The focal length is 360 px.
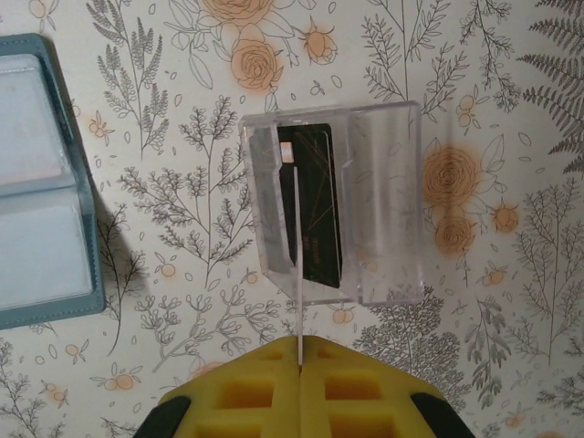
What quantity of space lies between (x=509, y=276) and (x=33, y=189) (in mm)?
322

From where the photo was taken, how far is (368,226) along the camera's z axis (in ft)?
0.79

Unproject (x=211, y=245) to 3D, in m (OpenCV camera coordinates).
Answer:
(-0.054, 0.017, 0.232)

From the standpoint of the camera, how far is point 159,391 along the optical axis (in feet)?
0.85

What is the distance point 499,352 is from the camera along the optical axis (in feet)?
0.93

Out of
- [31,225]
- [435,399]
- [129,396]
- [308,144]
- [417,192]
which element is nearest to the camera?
[435,399]

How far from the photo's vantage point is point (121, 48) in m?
0.19

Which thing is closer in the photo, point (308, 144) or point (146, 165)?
point (308, 144)

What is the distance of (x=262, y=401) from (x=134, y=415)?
0.25m

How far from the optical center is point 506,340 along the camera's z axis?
28.1cm

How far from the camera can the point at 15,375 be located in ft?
0.79

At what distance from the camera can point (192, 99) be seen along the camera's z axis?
206 mm

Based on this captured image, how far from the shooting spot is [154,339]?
0.25 m

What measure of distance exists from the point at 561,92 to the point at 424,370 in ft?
0.72

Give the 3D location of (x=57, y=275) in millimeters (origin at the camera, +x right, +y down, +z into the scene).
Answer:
(-135, 32, 201)

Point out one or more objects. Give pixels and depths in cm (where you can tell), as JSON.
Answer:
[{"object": "pale card", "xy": [298, 255]}, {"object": "clear tray", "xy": [388, 210]}, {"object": "floral table", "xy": [511, 301], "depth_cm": 27.1}]

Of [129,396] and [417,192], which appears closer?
[417,192]

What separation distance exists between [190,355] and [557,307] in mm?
284
